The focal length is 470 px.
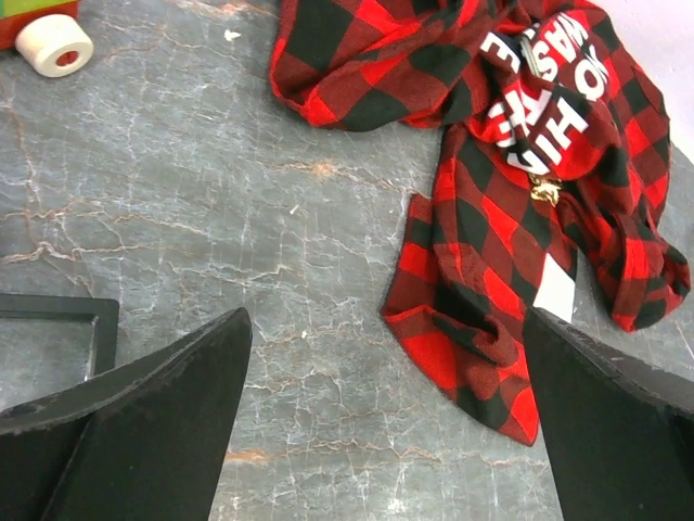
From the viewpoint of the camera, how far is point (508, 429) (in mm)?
299

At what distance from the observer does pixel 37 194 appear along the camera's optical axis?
21.5 cm

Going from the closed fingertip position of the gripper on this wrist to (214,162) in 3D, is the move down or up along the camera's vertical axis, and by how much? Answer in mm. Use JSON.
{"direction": "up", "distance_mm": 72}

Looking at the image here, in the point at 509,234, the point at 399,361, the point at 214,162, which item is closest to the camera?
the point at 214,162

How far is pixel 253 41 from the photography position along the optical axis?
29.5cm

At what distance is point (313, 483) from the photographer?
0.783 ft

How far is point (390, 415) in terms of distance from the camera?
0.891ft

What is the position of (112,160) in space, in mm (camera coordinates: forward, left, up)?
(234, 111, 48)

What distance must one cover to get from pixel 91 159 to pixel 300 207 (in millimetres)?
106

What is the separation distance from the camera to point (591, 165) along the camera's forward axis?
371 millimetres

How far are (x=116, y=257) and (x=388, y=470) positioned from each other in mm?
179

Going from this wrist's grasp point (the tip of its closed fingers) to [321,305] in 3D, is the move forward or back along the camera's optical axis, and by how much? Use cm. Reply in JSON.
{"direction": "forward", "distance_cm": 12.0}

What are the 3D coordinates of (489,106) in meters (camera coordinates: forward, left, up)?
(0.364, -0.114, 0.122)

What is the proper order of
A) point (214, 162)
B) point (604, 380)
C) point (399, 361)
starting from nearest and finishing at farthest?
point (604, 380), point (214, 162), point (399, 361)

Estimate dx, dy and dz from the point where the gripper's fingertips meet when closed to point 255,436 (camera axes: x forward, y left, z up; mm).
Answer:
(83, 57, -66)

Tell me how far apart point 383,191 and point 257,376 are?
0.146 meters

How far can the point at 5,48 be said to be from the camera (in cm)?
21.8

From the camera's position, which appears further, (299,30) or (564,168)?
(564,168)

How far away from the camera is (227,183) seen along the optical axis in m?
0.261

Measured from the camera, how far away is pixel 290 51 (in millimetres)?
272

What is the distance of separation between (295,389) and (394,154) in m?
0.175

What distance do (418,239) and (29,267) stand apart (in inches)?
8.16

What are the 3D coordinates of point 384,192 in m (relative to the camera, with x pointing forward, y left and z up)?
(0.317, -0.026, 0.046)

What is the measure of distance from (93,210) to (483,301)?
0.697 feet

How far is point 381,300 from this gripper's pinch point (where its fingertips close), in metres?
0.142

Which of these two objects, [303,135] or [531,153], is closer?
[303,135]

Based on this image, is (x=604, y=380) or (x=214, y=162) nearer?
(x=604, y=380)
